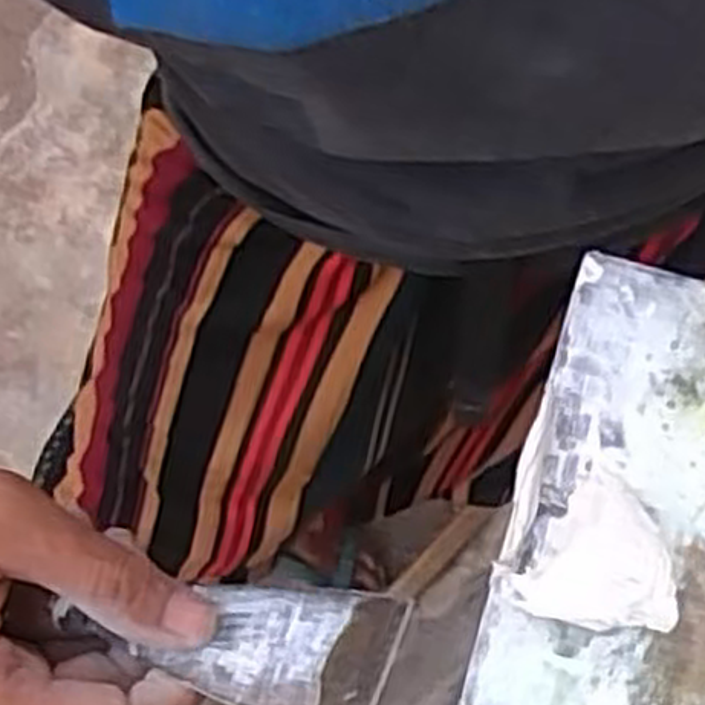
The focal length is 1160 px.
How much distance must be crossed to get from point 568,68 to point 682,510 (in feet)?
0.393

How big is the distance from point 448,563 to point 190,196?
0.776 metres

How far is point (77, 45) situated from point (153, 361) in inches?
37.37

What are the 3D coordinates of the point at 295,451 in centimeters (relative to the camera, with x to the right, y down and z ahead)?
(-3.5, 6.2, 71.0)

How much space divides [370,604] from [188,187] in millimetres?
358

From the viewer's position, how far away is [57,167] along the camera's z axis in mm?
1441

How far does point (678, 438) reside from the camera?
0.283 metres

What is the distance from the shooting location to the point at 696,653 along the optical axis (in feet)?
0.930

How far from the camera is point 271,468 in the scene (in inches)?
28.41

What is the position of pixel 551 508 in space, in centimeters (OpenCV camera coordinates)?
(4.8, 3.8, 28.1)

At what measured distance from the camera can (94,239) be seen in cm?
141.4

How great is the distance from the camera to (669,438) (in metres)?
0.283

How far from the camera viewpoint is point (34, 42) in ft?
4.980

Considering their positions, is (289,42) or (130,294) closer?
(289,42)

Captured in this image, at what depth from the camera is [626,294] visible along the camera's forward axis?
282mm

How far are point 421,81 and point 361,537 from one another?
983mm

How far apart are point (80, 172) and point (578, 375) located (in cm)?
124.9

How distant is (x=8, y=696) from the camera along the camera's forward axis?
0.264 meters

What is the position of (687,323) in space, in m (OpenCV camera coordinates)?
(0.079, -0.006, 0.283)

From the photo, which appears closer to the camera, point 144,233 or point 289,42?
point 289,42
